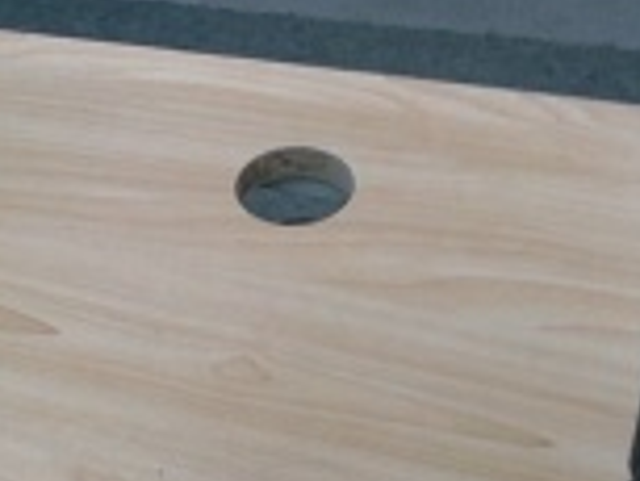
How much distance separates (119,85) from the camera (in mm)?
444

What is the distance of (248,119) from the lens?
0.421 m

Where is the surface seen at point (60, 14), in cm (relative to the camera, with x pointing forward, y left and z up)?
(160.5, 47.1, 41.4)

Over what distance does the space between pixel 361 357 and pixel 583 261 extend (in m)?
0.092

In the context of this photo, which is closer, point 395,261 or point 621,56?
point 395,261

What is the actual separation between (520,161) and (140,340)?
175 millimetres

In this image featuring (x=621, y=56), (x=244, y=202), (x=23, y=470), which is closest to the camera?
(x=23, y=470)

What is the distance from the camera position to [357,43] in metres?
1.485

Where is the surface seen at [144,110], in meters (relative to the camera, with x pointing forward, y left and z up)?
(0.428, 0.084, 0.062)

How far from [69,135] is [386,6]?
3.980 feet

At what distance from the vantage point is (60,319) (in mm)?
337

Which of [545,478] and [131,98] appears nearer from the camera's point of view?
[545,478]

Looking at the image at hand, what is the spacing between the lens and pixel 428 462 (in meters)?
0.298

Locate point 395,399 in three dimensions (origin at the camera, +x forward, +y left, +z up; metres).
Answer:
(0.314, -0.024, -0.053)

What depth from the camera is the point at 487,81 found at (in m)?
1.397

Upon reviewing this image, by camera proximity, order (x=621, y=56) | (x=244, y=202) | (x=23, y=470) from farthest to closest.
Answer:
(x=621, y=56), (x=244, y=202), (x=23, y=470)

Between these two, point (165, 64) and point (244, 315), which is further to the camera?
point (165, 64)

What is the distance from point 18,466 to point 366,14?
4.391ft

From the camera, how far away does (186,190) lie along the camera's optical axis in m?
0.388

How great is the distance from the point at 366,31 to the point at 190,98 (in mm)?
1115

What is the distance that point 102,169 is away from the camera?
0.398 metres

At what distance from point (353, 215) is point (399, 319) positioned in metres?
0.056

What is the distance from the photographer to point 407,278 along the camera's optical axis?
35.2 centimetres
